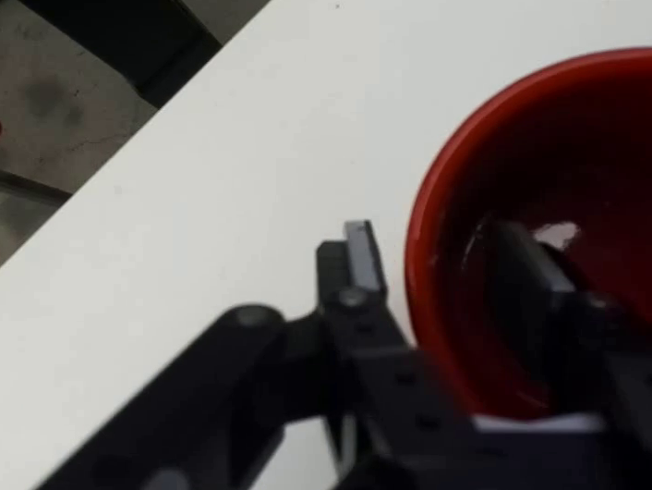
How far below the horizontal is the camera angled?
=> roughly 76°
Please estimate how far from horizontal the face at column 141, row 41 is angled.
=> roughly 85°
